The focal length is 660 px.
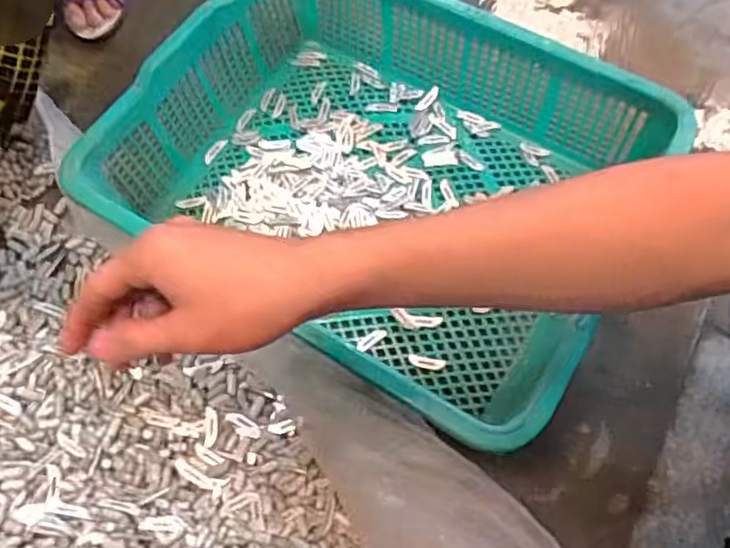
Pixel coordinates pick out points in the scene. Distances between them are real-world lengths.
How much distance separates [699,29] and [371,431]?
2.100ft

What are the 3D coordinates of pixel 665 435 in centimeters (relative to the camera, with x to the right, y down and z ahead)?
(27.2, 14.6, 58.1)

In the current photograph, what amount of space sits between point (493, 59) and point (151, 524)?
534mm

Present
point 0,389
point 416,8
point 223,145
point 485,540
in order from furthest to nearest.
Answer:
point 223,145 > point 416,8 > point 0,389 > point 485,540

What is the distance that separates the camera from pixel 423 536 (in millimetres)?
461

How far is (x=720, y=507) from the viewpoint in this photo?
1.805ft

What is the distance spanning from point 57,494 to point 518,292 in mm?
436

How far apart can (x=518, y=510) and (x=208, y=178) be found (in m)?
0.469

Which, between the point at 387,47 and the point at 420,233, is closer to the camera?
the point at 420,233

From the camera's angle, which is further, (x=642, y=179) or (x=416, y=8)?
(x=416, y=8)

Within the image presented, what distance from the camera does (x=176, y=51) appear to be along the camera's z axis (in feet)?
2.082

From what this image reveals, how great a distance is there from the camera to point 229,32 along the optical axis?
2.265 feet

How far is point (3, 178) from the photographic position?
0.737 m

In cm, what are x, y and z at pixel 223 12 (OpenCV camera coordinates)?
(-14.3, -26.6, 67.3)

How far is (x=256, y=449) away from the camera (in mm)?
587

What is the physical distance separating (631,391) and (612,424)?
0.039 meters

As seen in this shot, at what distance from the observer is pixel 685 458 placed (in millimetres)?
571

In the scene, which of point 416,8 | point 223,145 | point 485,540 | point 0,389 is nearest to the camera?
point 485,540

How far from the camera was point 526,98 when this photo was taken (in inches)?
26.32

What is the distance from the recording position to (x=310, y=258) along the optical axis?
1.052 feet

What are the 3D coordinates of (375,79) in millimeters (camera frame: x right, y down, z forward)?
(13, -225, 760)

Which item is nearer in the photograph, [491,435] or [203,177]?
[491,435]

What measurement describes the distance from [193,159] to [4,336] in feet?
0.834
